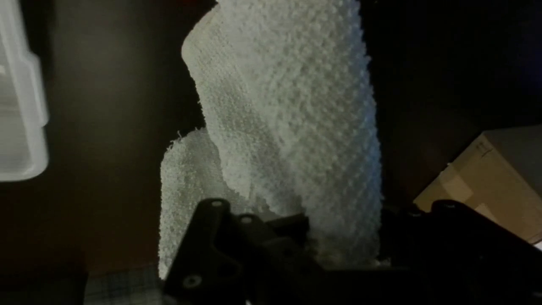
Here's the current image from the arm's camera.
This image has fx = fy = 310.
What depth would a depth sensor at the camera report for the point at (2, 162), in inches?
Answer:
13.6 inches
Not the pixel distance, the real one: how far is the point at (2, 162) from the point at (1, 172), in inches?
Answer:
0.5 inches
Verify: the point at (34, 103) has smaller depth from the camera than the point at (34, 167).
Answer:
yes
How far is the point at (34, 167) away from the point at (34, 103), in inches?
Answer:
3.9 inches
How far is the point at (1, 172) from where the picture was taken, in inches?
Answer:
13.5 inches
